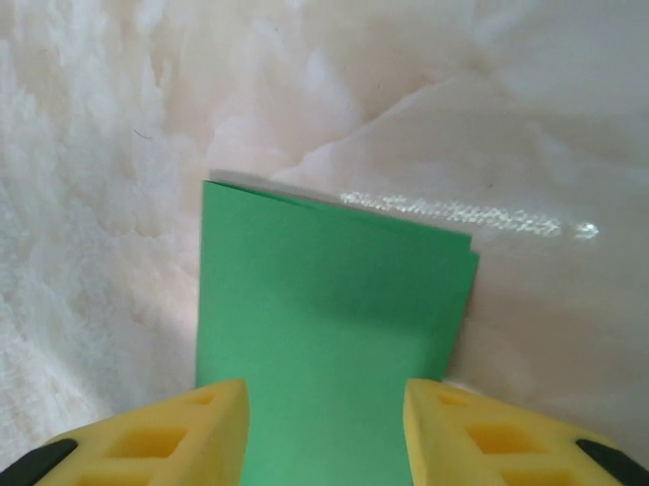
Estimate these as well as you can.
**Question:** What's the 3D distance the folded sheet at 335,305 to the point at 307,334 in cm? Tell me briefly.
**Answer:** About 1.6 centimetres apart.

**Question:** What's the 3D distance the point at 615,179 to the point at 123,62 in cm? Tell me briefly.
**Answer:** About 17.6 centimetres apart.

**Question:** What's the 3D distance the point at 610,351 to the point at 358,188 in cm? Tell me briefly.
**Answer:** About 6.7 centimetres apart.

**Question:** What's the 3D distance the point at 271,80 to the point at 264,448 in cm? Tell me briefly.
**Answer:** About 12.9 centimetres apart.

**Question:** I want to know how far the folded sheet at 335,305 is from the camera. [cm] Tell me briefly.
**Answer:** Maybe 11.7 centimetres.

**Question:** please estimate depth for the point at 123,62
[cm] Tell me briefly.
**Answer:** 16.3 centimetres or so.

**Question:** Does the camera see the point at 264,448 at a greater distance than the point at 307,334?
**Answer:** Yes.

